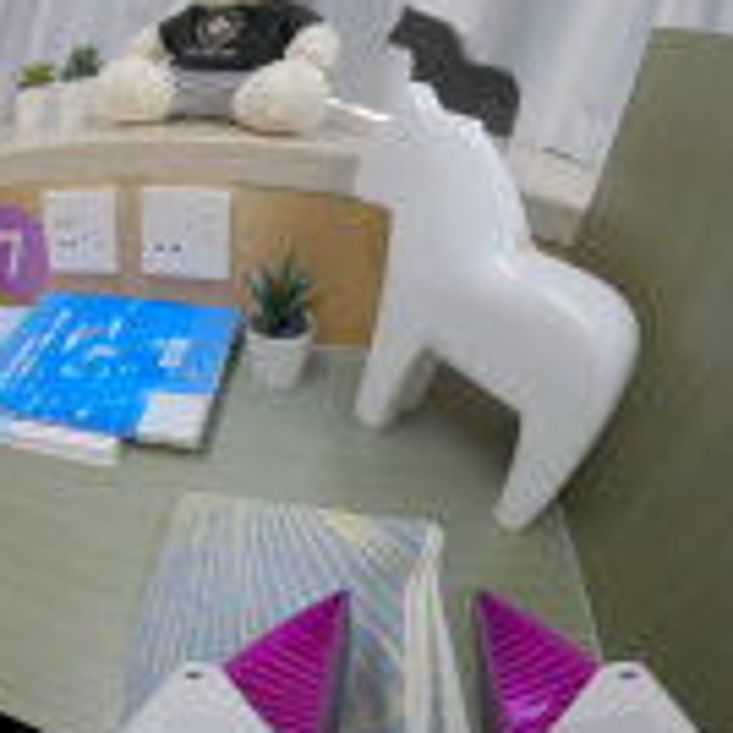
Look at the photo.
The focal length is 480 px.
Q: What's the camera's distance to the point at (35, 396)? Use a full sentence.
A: From the lens, the point at (35, 396) is about 12.9 inches away.
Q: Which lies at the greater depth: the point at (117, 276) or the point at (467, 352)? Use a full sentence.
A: When the point at (117, 276) and the point at (467, 352) are compared by camera distance, the farther is the point at (117, 276).
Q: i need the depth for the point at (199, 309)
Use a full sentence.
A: The photo places the point at (199, 309) at a depth of 17.7 inches.
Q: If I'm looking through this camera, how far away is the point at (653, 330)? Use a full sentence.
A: The depth at the point at (653, 330) is 10.8 inches.
